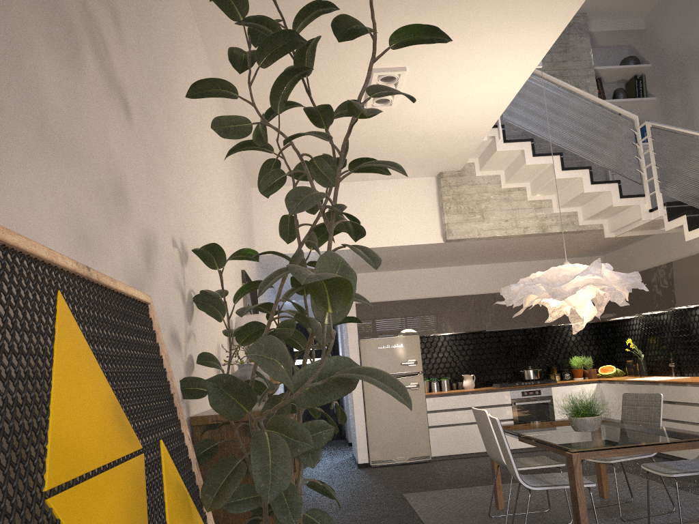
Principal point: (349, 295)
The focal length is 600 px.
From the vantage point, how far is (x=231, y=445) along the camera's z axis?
268cm

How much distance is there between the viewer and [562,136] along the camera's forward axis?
636cm

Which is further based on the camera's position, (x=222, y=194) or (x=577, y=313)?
(x=577, y=313)

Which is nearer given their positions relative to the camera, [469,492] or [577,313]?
[577,313]

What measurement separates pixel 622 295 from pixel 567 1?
7.02 ft

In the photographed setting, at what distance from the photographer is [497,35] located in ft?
13.9

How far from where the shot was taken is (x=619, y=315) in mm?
8228

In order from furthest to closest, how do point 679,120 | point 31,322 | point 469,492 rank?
point 679,120, point 469,492, point 31,322

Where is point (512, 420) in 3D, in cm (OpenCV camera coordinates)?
(224, 173, 831)

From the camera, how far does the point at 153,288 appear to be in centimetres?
223

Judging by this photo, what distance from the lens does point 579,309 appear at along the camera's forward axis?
175 inches

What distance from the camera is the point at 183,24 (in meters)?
3.31

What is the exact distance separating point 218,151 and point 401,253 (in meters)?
3.71

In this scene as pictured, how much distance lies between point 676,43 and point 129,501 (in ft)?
26.6

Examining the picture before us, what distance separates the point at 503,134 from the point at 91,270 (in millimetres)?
5683

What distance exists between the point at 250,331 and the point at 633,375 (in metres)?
7.12

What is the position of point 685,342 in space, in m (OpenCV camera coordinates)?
(4.10, 0.58, 7.38)

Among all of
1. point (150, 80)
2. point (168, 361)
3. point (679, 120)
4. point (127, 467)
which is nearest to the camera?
point (127, 467)

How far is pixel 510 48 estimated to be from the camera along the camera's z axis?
174 inches

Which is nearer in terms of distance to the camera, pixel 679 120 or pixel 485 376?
pixel 679 120

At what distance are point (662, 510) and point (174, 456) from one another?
448 cm

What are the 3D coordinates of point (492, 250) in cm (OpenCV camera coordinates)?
(191, -59, 807)

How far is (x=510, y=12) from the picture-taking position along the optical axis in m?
3.97
